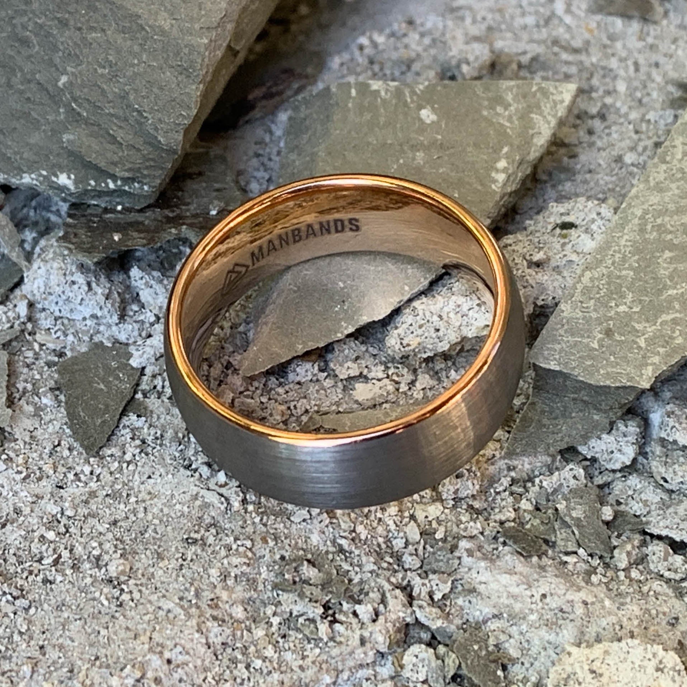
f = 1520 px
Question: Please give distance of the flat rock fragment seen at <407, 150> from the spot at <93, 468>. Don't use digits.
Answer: Thirty-one millimetres

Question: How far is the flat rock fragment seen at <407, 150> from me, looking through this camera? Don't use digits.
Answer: One hundred seven millimetres

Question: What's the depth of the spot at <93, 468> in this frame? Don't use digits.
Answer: Ninety-six millimetres

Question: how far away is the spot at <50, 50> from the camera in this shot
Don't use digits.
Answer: One hundred millimetres

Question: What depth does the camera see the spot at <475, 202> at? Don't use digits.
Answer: One hundred four millimetres

